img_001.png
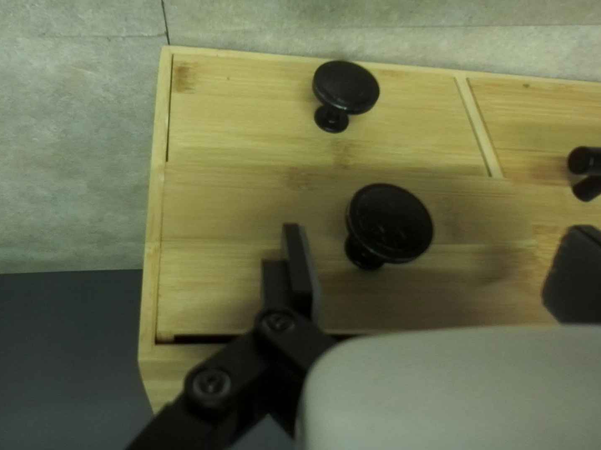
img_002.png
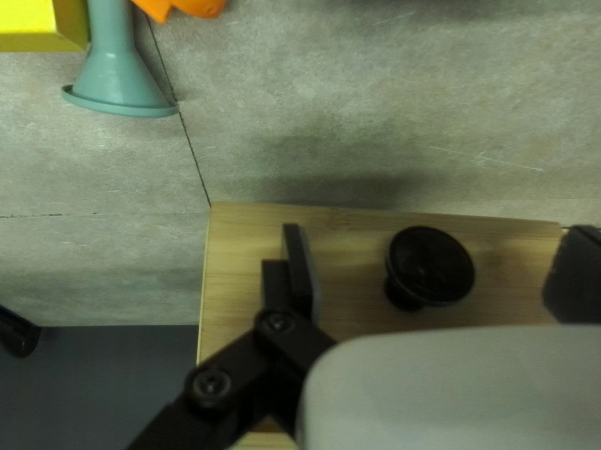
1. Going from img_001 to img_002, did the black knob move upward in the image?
no
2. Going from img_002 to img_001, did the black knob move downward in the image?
no
